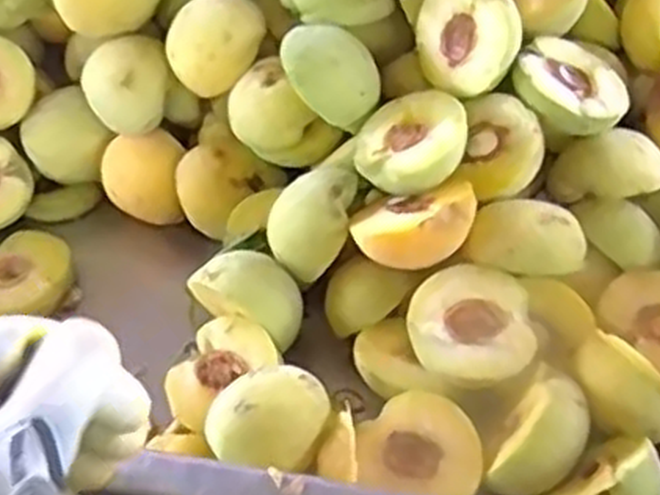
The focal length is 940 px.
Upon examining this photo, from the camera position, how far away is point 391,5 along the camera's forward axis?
0.507 m

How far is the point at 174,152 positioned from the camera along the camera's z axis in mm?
547

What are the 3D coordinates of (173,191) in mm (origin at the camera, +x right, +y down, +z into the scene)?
(-89, -32, 545)

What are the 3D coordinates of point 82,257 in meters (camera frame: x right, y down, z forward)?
(-0.151, 0.006, 0.591)

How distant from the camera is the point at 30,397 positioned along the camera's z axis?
12.47 inches

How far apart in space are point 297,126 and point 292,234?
70 millimetres

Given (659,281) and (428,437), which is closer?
(428,437)

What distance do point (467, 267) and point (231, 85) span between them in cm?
17.2

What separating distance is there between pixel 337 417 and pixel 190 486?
0.070 metres

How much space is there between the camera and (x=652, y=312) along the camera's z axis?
44.6cm

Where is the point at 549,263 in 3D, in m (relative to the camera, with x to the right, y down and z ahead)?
(0.105, 0.008, 0.445)

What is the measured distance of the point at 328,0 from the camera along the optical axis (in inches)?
19.63

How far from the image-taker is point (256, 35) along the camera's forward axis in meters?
0.513

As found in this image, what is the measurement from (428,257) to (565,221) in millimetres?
69

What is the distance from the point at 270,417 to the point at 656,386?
169mm

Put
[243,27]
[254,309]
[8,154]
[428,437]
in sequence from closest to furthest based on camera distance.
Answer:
[428,437] < [254,309] < [243,27] < [8,154]

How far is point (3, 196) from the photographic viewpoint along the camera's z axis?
559 millimetres

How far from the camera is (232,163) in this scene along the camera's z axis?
1.742 ft

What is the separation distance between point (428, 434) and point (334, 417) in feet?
0.139

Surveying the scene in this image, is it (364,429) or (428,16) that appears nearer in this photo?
(364,429)

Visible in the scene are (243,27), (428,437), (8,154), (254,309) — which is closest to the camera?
(428,437)

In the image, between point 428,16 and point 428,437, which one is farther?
point 428,16

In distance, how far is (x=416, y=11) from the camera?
0.510m
